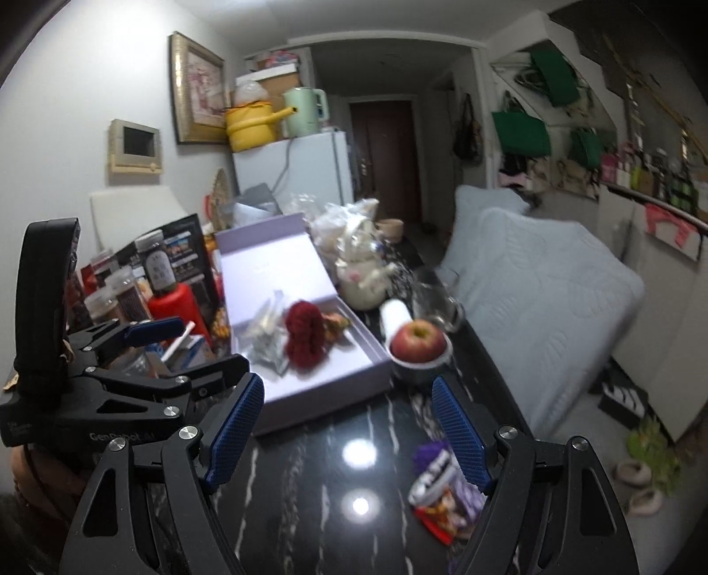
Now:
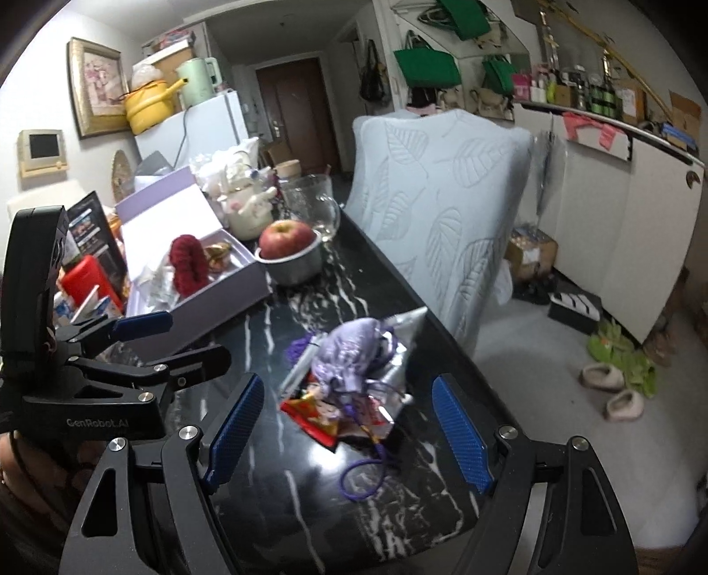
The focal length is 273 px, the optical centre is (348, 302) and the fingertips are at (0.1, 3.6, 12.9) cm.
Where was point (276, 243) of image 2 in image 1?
[415, 348]
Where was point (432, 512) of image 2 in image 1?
out of view
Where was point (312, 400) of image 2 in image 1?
[444, 510]
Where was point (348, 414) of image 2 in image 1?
[470, 523]
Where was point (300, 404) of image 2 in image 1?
[434, 512]
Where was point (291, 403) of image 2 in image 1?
[427, 511]
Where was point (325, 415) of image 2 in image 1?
[452, 522]
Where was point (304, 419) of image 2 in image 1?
[434, 523]
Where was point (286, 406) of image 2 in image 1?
[421, 513]
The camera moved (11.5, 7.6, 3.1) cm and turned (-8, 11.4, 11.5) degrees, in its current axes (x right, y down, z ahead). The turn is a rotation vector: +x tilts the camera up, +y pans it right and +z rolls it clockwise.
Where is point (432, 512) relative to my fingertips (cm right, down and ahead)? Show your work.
In image 1: out of view, so can't triangulate
Depth ≈ 14.3 cm
Right of the camera ≈ 5.9 cm
Down from the camera ≈ 14.8 cm
From the fingertips = (right, down, depth) - fingertips = (5.9, 14.8, 14.3) - (0.1, 3.6, 12.9) = (5.8, 11.2, 1.4) cm
Would the fingertips close on that exact spot? no
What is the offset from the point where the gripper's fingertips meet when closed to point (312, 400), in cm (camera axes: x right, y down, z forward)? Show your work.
In image 1: (444, 510)
Lens distortion: too large to triangulate
Depth ≈ 20.5 cm
Right of the camera ≈ -2.9 cm
Down from the camera ≈ 7.8 cm
From the fingertips = (right, down, depth) - fingertips = (-2.9, 7.8, 20.5) - (0.1, 3.6, 12.9) = (-3.0, 4.2, 7.6) cm
Would the fingertips close on that exact spot? no
